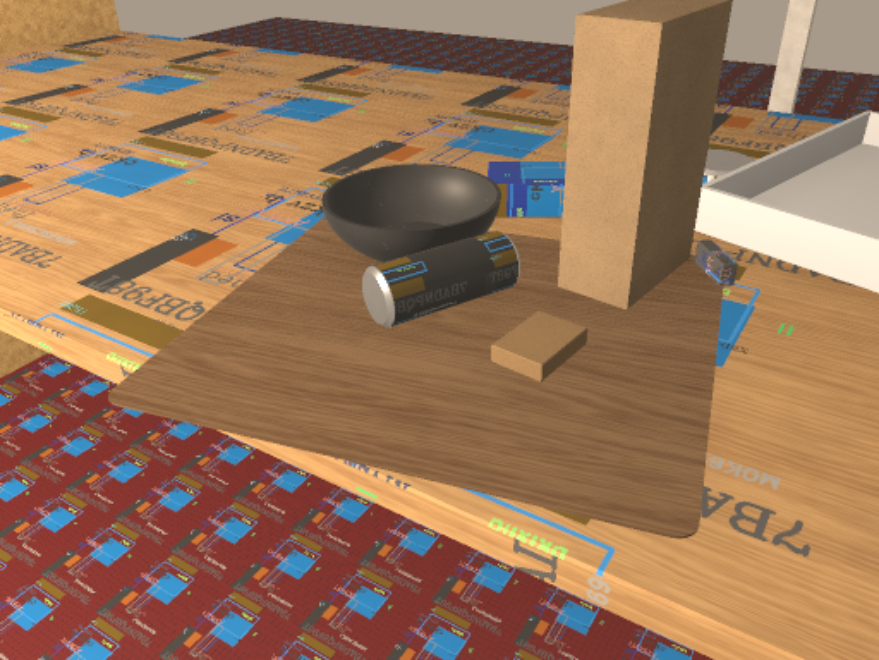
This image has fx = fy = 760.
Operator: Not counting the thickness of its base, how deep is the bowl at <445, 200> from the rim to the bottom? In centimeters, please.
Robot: 5.2 centimetres
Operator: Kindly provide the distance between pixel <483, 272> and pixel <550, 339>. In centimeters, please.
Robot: 9.4 centimetres
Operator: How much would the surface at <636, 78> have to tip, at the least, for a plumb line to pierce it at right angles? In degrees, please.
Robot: 90°
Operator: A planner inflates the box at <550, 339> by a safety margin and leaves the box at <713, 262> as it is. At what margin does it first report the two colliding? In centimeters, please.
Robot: 16.3 centimetres
